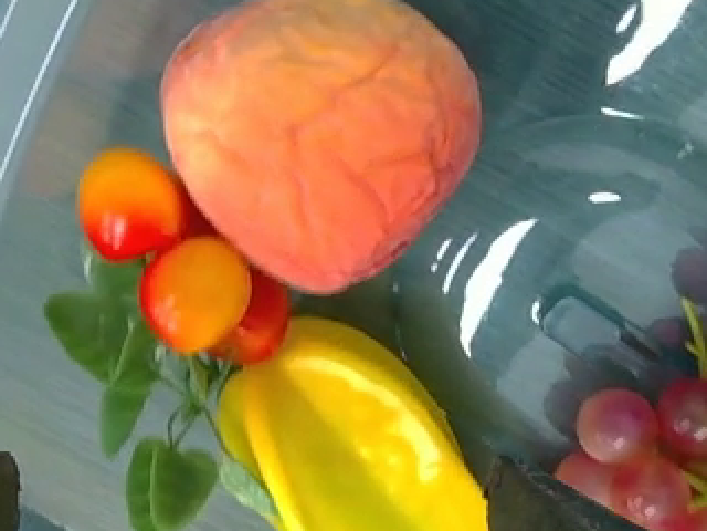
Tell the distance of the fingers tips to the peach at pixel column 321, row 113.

About 70 mm from the peach at pixel column 321, row 113.

